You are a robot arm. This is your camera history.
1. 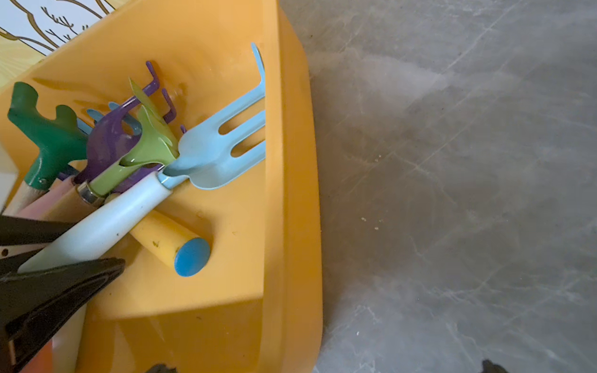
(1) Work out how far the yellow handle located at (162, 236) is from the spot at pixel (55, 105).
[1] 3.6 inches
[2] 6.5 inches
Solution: 2
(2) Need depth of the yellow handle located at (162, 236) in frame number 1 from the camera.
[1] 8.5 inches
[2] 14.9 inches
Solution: 1
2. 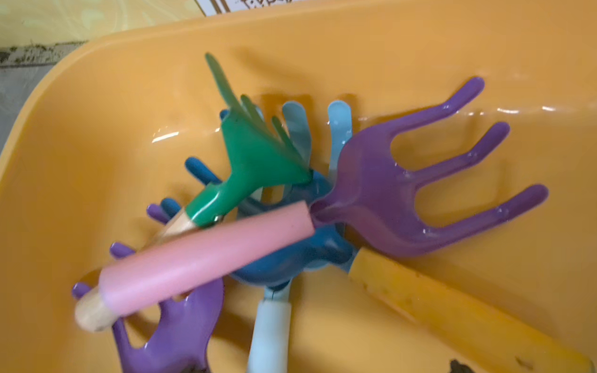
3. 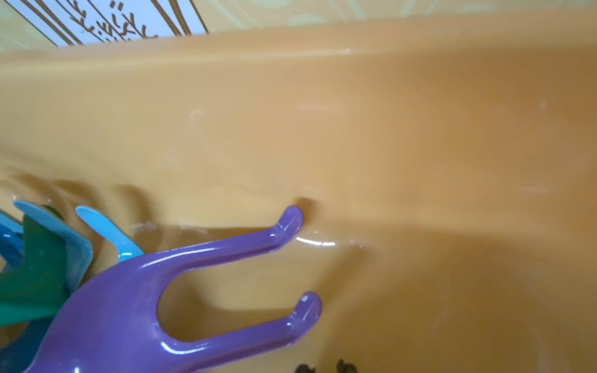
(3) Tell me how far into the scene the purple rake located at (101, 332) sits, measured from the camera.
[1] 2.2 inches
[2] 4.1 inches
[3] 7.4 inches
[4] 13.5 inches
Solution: 2
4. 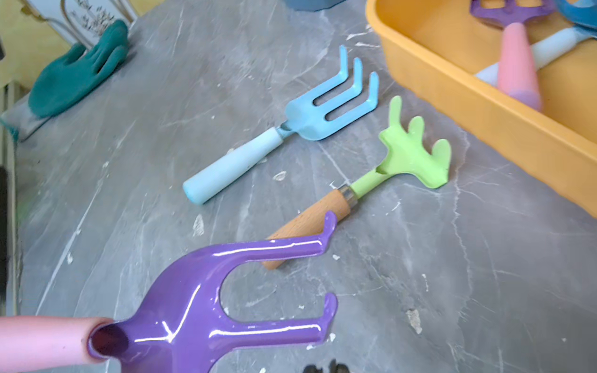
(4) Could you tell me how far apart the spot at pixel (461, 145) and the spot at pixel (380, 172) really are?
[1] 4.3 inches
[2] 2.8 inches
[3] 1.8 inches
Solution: 2
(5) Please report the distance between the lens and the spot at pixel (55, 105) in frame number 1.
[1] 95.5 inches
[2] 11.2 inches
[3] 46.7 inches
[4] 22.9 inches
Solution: 2
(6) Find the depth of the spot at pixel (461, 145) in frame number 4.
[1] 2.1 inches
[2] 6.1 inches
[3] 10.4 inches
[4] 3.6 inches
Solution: 3
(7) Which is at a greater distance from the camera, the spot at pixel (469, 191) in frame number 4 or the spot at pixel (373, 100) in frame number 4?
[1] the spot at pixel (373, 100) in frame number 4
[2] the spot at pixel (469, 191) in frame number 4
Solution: 1
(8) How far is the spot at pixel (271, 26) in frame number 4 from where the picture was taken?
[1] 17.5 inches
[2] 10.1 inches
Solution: 1
